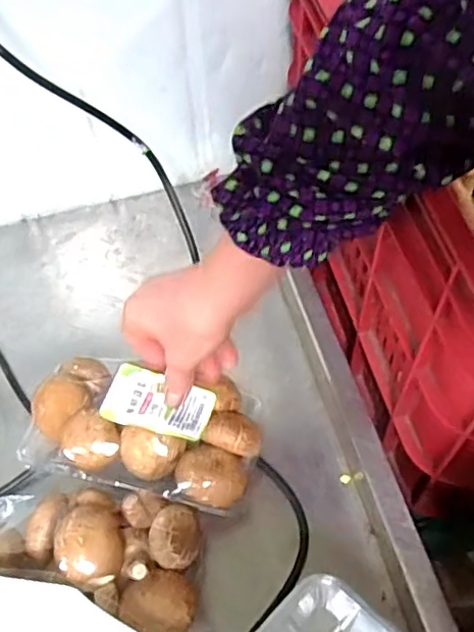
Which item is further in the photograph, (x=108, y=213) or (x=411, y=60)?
(x=108, y=213)

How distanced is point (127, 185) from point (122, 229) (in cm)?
5.3

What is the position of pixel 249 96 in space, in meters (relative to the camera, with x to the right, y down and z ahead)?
(0.010, -0.210, 0.611)

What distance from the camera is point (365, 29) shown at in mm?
286

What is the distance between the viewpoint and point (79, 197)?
66.5 cm

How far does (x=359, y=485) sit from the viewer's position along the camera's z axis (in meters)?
0.492

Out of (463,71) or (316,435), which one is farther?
(316,435)

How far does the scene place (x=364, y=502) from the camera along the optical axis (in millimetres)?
486

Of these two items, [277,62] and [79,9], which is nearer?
[79,9]

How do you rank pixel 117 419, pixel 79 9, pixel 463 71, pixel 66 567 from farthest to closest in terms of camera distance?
pixel 79 9, pixel 117 419, pixel 66 567, pixel 463 71

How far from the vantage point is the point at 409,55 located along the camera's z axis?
0.926ft

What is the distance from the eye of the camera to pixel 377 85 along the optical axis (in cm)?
29.1

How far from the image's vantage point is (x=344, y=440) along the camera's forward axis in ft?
1.668

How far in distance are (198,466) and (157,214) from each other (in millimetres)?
310

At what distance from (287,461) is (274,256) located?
0.210m

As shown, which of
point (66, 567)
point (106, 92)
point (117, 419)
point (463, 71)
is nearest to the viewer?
point (463, 71)

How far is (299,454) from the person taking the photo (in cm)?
50.6

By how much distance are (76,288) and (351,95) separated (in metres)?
0.378

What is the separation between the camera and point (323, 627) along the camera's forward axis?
1.267ft

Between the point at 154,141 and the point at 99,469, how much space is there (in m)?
0.342

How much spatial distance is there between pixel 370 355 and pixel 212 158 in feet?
0.935

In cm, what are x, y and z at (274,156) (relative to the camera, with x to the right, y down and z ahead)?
(1.9, -8.2, 32.8)

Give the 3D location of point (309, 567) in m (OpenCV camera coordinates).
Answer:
(0.053, 0.187, 0.457)
